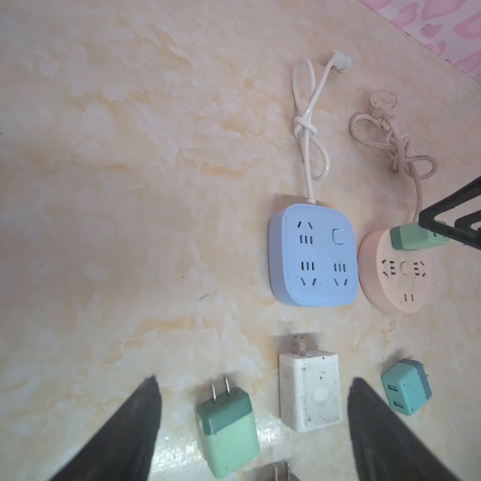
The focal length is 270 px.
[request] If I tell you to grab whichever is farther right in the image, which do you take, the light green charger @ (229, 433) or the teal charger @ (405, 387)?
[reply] the teal charger
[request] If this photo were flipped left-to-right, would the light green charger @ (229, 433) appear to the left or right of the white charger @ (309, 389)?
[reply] right
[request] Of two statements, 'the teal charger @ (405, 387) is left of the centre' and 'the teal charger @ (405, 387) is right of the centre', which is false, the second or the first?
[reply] the first
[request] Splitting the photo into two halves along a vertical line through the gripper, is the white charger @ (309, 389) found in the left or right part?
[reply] right
